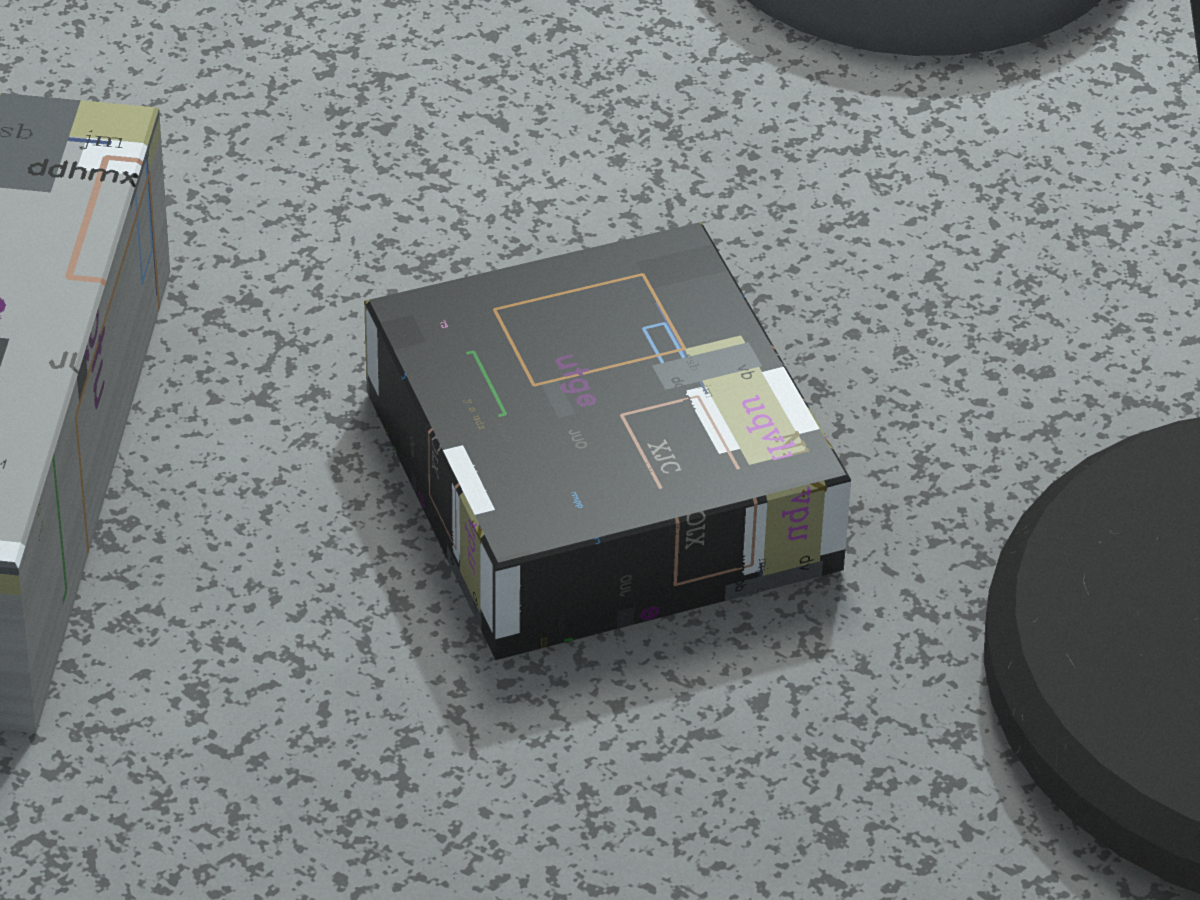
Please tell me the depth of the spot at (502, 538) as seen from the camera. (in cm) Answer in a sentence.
The distance from the camera to the spot at (502, 538) is 82.1 centimeters.
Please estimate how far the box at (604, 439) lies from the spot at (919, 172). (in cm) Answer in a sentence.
Going straight from the box at (604, 439) to the spot at (919, 172) covers 13.3 centimeters.
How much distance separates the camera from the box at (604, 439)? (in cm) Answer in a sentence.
Seen from the camera, the box at (604, 439) lies at a depth of 84.1 centimeters.
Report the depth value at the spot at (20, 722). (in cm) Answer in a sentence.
Looking through the camera, the spot at (20, 722) is about 81.7 centimeters away.
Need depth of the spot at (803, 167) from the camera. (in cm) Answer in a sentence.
The spot at (803, 167) appears at a camera distance of 94.0 centimeters.
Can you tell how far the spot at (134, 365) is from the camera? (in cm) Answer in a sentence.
The estimated depth of the spot at (134, 365) from the camera is 88.1 centimeters.
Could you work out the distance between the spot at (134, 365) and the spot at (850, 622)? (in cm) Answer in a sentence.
As the crow flies, the spot at (134, 365) to the spot at (850, 622) is 15.6 centimeters.
